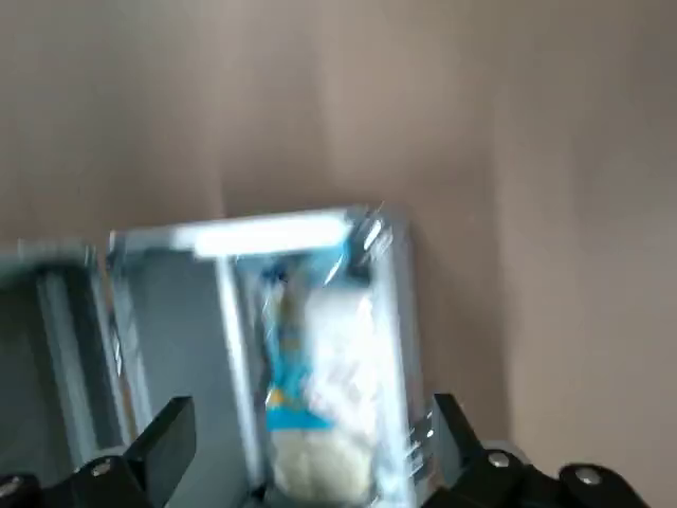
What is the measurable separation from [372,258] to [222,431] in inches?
8.20

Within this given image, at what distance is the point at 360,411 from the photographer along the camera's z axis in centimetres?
32.5

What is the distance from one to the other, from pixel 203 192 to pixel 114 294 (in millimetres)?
129

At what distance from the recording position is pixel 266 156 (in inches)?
12.60

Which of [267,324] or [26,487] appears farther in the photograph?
[267,324]

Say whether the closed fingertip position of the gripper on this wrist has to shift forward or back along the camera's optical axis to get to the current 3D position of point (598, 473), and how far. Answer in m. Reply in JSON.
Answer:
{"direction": "back", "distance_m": 0.066}

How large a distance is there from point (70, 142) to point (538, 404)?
0.443 m

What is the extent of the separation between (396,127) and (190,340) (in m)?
0.211

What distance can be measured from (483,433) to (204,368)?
0.218 metres

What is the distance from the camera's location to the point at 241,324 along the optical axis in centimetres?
33.8

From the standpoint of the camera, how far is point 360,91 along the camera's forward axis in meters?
0.297

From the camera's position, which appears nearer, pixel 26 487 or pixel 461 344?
pixel 26 487

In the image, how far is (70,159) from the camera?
362 millimetres

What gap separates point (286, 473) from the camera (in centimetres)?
34.6

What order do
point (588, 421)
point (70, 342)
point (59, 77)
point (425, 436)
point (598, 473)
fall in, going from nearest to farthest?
point (598, 473)
point (425, 436)
point (70, 342)
point (588, 421)
point (59, 77)

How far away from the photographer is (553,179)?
0.907 feet

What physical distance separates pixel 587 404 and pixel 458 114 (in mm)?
228

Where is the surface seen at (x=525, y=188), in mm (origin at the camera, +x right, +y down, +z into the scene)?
(128, -46, 281)

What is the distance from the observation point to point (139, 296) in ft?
0.806

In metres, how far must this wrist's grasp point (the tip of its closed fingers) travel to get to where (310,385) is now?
0.185

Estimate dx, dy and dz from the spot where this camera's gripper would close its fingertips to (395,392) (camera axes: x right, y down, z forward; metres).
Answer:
(0.035, 0.012, 0.044)

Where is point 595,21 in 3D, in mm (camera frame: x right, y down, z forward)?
(161, -148, 257)

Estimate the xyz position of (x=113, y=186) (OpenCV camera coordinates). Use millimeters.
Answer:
(-198, -60, 356)

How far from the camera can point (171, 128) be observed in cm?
33.5

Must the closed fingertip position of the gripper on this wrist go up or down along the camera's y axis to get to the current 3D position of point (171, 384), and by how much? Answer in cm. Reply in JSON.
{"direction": "down", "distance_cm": 3.0}

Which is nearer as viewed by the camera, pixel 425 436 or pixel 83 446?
pixel 425 436

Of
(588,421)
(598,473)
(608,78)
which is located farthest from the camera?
(588,421)
